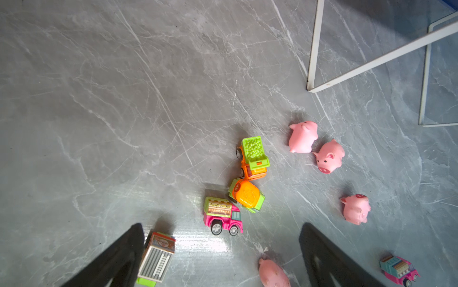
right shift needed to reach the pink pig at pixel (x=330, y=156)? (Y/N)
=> Y
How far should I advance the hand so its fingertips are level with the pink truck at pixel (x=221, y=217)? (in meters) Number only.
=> 0.069
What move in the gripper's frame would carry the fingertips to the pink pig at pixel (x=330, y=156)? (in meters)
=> right 0.155 / down 0.033 / forward 0.132
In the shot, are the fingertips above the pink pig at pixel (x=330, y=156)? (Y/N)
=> N
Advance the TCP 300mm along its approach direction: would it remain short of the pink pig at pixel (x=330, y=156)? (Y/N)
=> N
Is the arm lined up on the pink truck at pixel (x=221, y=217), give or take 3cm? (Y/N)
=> N
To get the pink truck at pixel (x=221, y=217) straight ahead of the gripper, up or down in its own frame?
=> down
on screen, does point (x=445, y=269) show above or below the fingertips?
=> below
